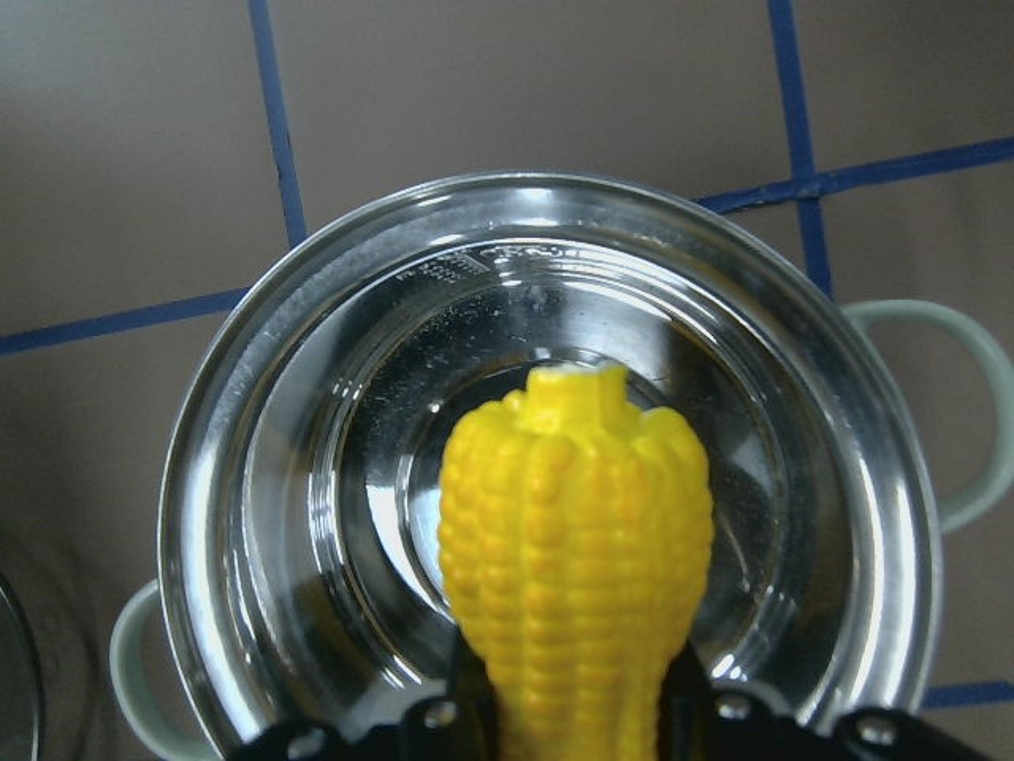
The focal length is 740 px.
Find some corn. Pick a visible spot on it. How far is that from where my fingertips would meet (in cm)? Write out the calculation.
Where the fingertips would meet: pixel (565, 647), depth ≈ 16.0 cm
Corn: pixel (575, 498), depth ≈ 11.5 cm
Forward = object depth − fingertip depth = 11.5 − 16.0 = -4.5 cm
Right of the fingertips ≈ -0.2 cm
Down from the fingertips ≈ -4.0 cm
Total distance = √(forward² + right² + down²) = √((-4.5)² + (-0.2)² + (-4.0)²) = 6.0 cm
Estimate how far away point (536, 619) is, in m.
0.119
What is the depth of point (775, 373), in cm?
23.5
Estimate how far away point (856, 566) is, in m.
0.222
